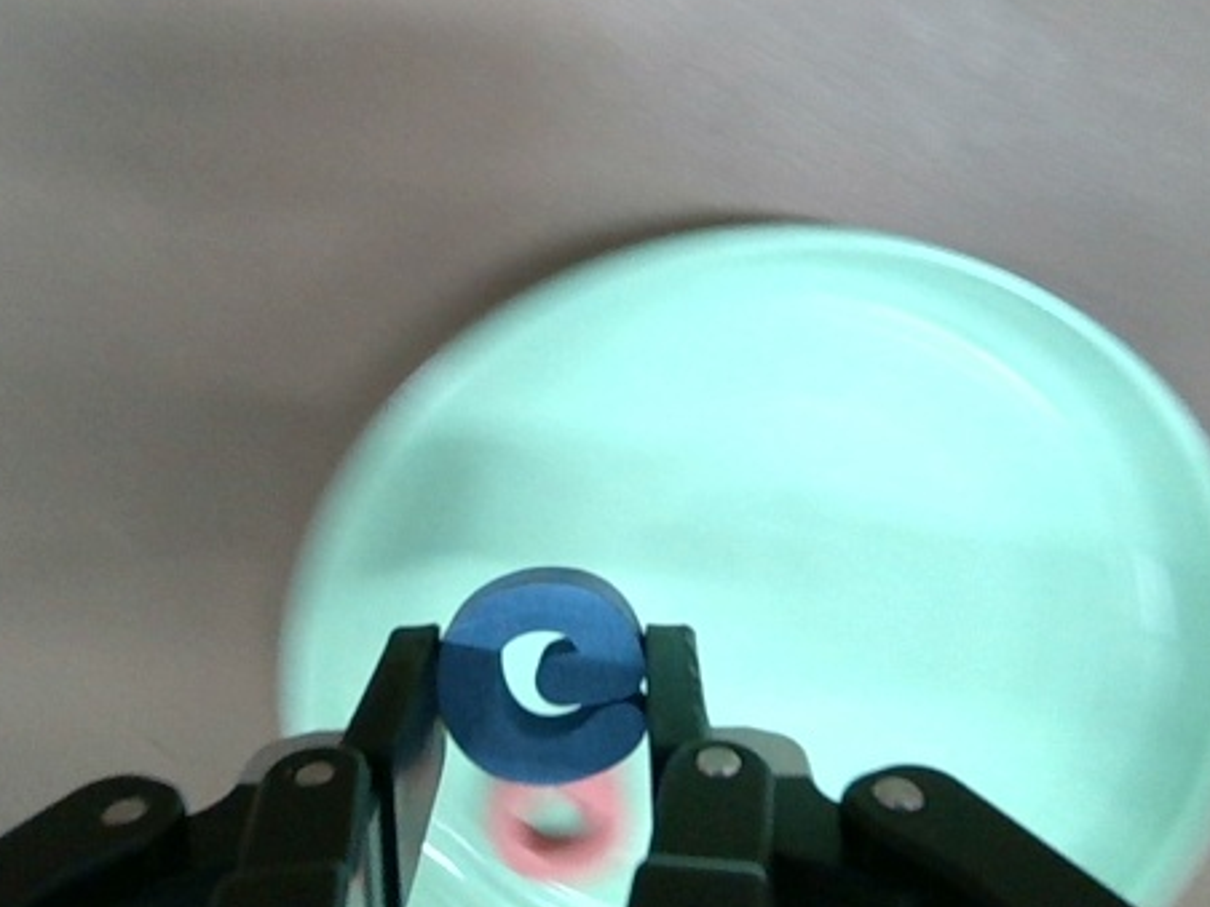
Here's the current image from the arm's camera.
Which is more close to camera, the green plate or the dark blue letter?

The dark blue letter

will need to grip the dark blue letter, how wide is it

Approx. 0.029 m

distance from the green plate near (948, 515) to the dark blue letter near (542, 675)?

Approx. 0.117 m

